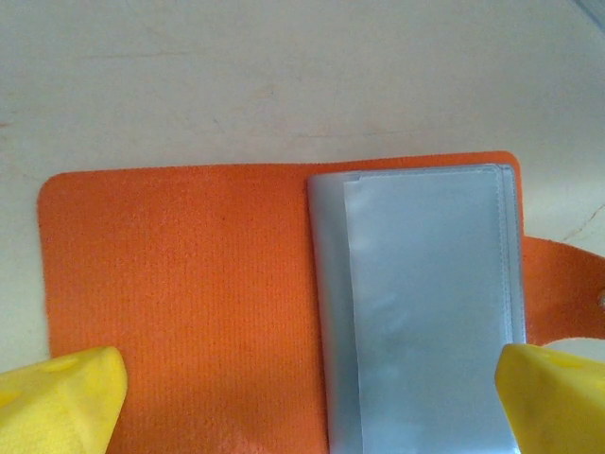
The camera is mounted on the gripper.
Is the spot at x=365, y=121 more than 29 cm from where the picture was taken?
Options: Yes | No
No
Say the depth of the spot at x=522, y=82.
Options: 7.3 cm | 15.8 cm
15.8 cm
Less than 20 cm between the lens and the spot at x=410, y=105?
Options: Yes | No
Yes
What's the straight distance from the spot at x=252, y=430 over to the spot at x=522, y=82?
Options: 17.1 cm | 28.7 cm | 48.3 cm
17.1 cm
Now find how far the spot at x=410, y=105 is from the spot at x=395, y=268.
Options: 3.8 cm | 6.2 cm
6.2 cm
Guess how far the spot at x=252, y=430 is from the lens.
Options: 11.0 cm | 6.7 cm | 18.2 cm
11.0 cm
